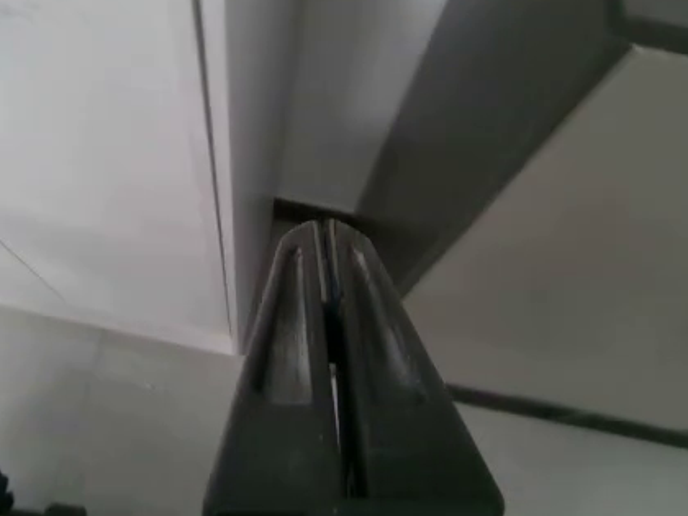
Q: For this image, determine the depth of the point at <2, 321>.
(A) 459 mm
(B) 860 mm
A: B
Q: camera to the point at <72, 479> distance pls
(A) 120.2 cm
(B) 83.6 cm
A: B
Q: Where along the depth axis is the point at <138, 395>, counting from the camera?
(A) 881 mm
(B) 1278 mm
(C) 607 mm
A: A
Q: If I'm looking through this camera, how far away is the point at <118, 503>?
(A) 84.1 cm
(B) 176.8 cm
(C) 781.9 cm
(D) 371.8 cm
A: A
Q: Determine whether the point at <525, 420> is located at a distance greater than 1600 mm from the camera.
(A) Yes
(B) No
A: B
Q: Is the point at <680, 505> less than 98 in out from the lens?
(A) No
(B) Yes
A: B
